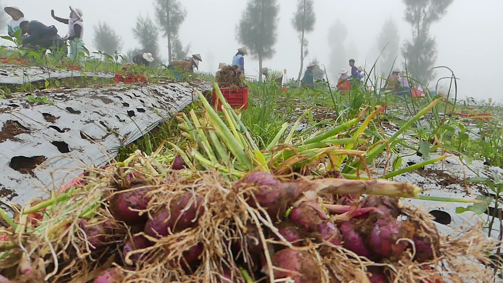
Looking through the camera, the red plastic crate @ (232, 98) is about 16 feet away.
